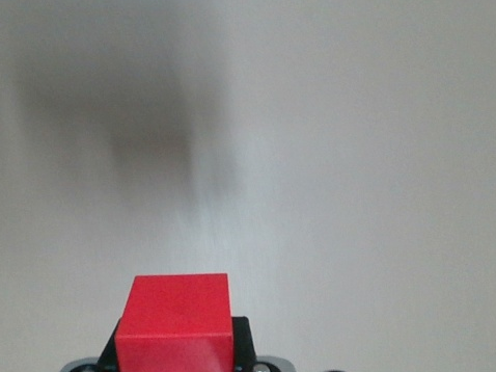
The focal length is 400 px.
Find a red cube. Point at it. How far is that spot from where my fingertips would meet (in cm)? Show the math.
Where the fingertips would meet: pixel (183, 338), depth ~ 16.4 cm
Red cube: pixel (174, 347), depth ~ 11.7 cm
Forward = object depth - fingertip depth = 11.7 - 16.4 = -4.7 cm
Right of the fingertips ~ 0.1 cm
Down from the fingertips ~ -1.4 cm
Straight-line distance = sqrt(forward**2 + right**2 + down**2) = sqrt((-4.7)**2 + 0.1**2 + (-1.4)**2) = 4.9 cm
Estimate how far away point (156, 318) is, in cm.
12.5
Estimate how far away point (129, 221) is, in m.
0.282
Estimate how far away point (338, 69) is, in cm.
27.6
